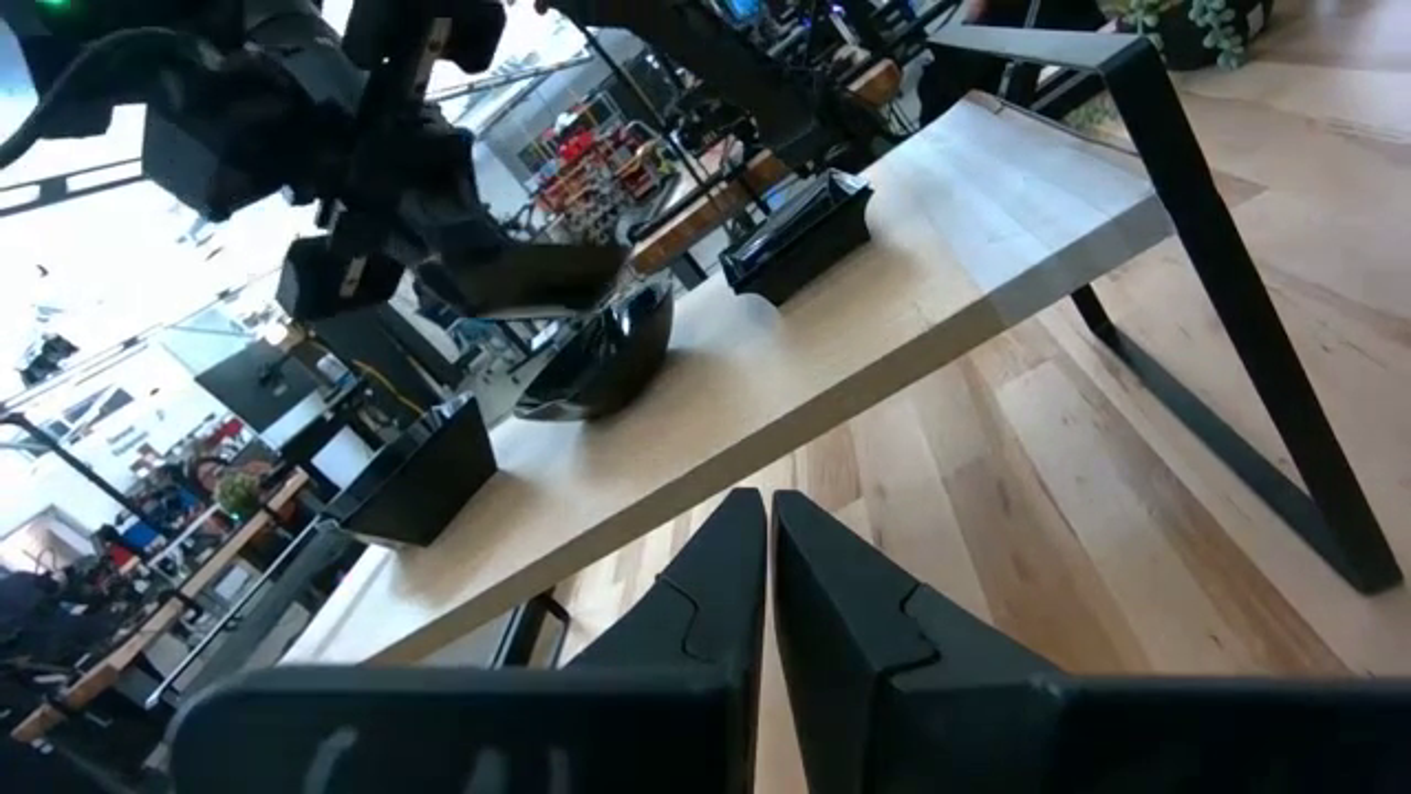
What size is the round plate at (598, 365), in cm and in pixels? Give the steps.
Real span ≈ 7.8 cm
Opposite edges: (552, 420), (674, 298)
Span in pixels = sqrt((674 - 552)^2 + (420 - 298)^2) = 173 px
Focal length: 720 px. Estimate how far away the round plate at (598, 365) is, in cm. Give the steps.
Distance from the camera = focal length * real span / span in pixels = 720 * 7.8 / 173 = 32.5 cm
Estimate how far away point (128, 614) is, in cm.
270.3
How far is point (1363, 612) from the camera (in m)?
0.216
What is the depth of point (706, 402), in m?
0.261
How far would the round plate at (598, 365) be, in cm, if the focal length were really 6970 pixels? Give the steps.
Distance from the camera = focal length * real span / span in pixels = 6970 * 7.8 / 173 = 314.3 cm
